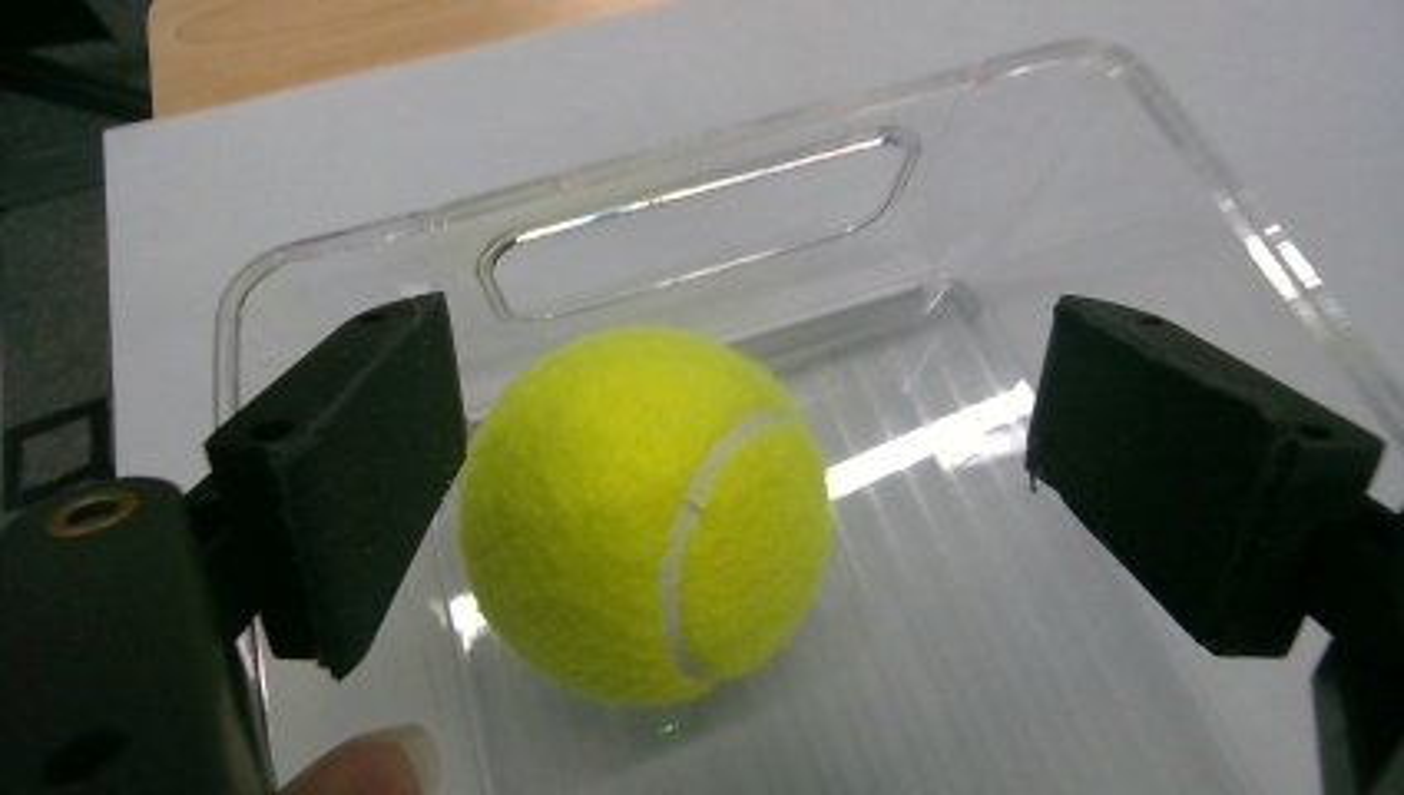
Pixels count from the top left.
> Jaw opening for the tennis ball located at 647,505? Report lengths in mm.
59
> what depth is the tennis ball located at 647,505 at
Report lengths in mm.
99
